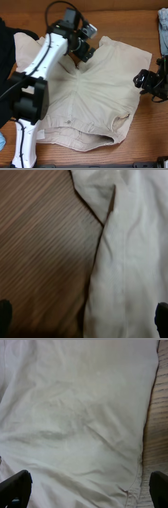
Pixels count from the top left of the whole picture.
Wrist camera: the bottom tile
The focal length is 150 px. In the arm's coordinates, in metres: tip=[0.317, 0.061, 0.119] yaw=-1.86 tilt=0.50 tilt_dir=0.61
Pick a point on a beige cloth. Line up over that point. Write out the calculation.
Beige cloth: at (67, 410)
Going straight down, the gripper lands at: (126, 438)
Offset right in the image ≈ -0.095 m
Offset up in the image ≈ 0.036 m
Image right, in the arm's axes = (cos(yaw), sin(yaw)) = (cos(-1.86), sin(-1.86)) = (-0.285, -0.958)
Image up, in the arm's axes = (-sin(yaw), cos(yaw)) = (0.958, -0.285)
Move = offset right · image right + offset up · image up = -0.095 · (-0.285, -0.958) + 0.036 · (0.958, -0.285) = (0.062, 0.081) m
New position = tip + move = (0.317, 0.061) + (0.062, 0.081) = (0.379, 0.142) m
Distance to move = √(0.062² + 0.081²) = 0.102 m
Already lined up (within 0.02 m)? 0.102 ≥ 0.02, so no
